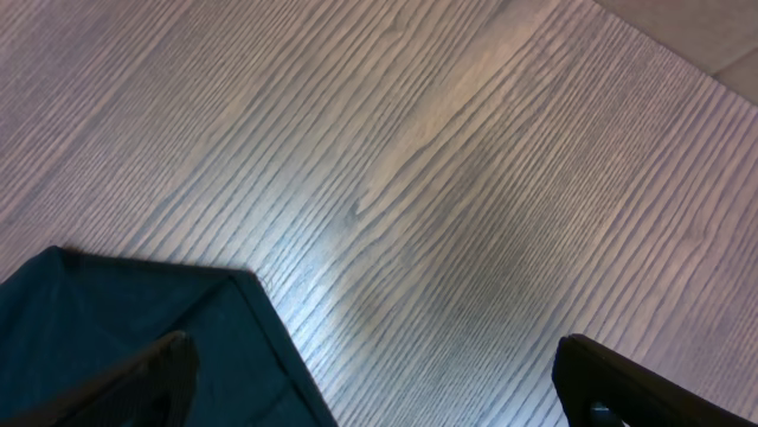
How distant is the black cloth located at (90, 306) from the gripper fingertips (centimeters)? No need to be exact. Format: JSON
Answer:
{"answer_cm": 28}
